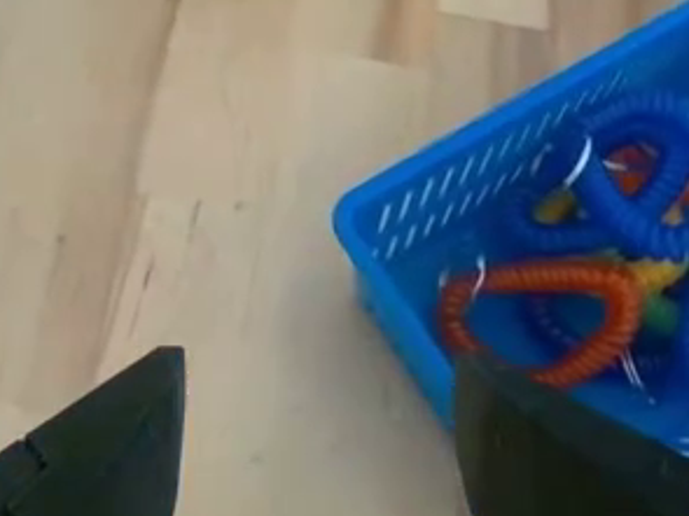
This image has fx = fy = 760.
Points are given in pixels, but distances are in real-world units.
So how far is the spot at pixel (545, 463) from the spot at pixel (519, 283)? 0.147 metres
I need to know if the spot at pixel (522, 124) is closer than 0.5 metres to the camera. Reply YES or NO. YES
Tell me how far it is between the spot at pixel (358, 73) and the spot at pixel (522, 124). 0.077 metres
I'd like the distance from the camera to the spot at pixel (358, 73). 0.268 metres
What's the straight distance from the spot at pixel (489, 503) over to the spot at pixel (10, 73)? 0.219 metres
For this image, determine the depth of the spot at pixel (489, 503). 0.095 metres
The spot at pixel (519, 283) is further than the spot at pixel (545, 463) by how much? 0.143 metres
